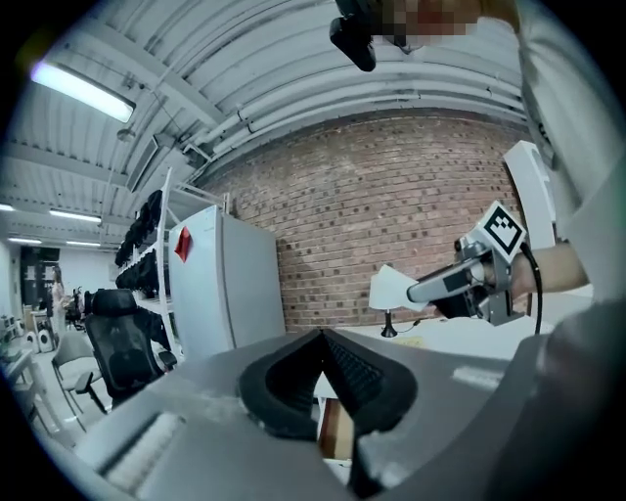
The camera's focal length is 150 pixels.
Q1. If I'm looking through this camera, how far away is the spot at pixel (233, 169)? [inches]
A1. 54.3 inches

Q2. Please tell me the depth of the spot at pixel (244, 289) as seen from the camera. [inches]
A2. 27.9 inches

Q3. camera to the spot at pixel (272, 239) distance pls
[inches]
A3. 40.7 inches

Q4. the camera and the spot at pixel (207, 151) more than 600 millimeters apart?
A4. Yes

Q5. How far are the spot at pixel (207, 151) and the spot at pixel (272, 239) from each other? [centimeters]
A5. 135.7 centimeters

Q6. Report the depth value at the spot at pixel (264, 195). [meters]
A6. 1.219 meters

